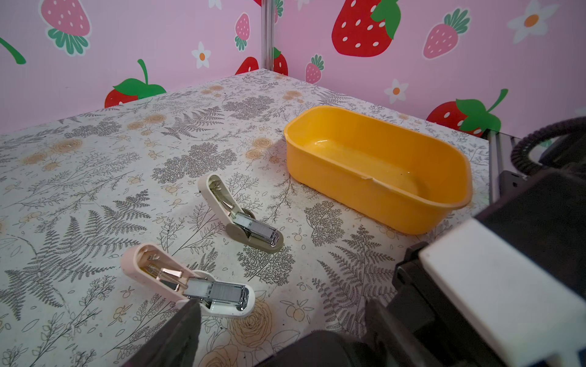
Q1. Is 'go right' good advice for getting the gripper to the pink stapler at 190,279, judging by the camera view?
A1. no

Q2. To get rid of the pink stapler at 190,279 with a single half-width crop, which side should I cut away, left or right?
A2. left

